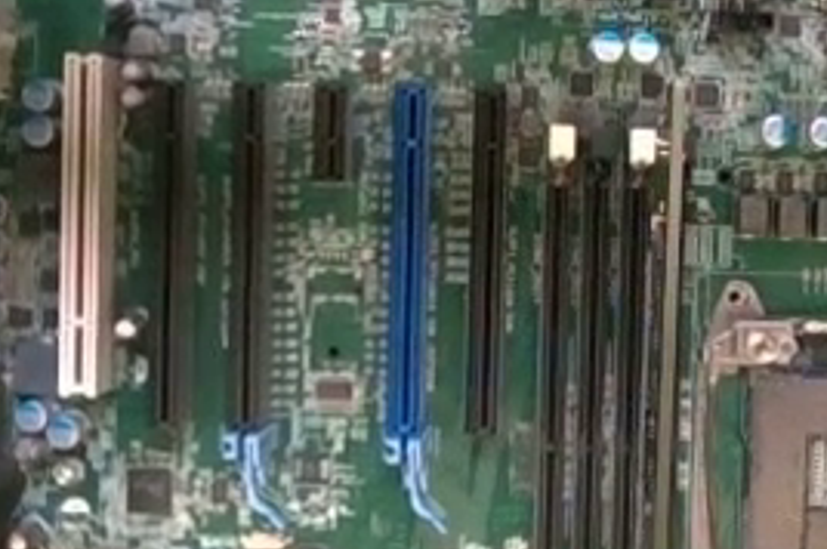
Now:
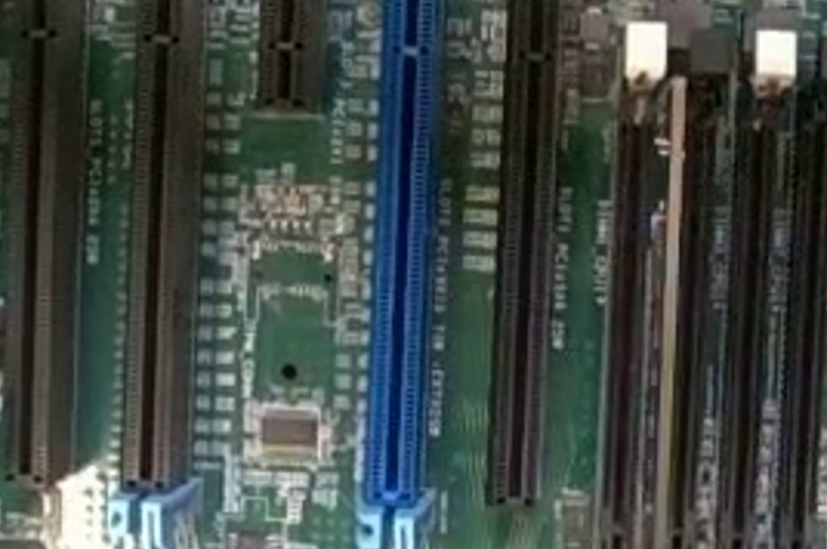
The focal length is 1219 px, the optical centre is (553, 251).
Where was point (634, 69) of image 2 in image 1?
[555, 154]
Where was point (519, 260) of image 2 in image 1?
[484, 275]
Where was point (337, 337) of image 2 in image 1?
[365, 328]
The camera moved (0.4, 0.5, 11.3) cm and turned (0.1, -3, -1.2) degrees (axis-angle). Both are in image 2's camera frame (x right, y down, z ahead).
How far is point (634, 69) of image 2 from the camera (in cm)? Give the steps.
Same point in image 1: (555, 154)
Lens distortion: small
Corrected for the turn = (555, 154) rotated by (-0.1, 3, 1.2) degrees = (621, 157)
Shift in y = 157 - 69 = 88 px
Pixels from centre = 157 - 251 = -94 px
Depth = (focal length * move down - pixels from centre * move ahead) / shift = (1219 * 0.5 - (-94) * 11.3) / 88 = (609.5 - (-1062.2)) / 88 = 1671.7 / 88 = 19.0 cm
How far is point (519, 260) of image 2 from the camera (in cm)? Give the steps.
Same point in image 1: (484, 275)
Lens distortion: small
Corrected for the turn = (484, 275) rotated by (-0.1, 3, 1.2) degrees = (547, 276)
Shift in x = 547 - 519 = 28 px
Pixels from centre = 547 - 553 = -6 px
Depth = (focal length * move right - pixels from centre * move ahead) / shift = (1219 * 0.4 - (-6) * 11.3) / 28 = (487.6 - (-67.8)) / 28 = 555.4 / 28 = 19.8 cm
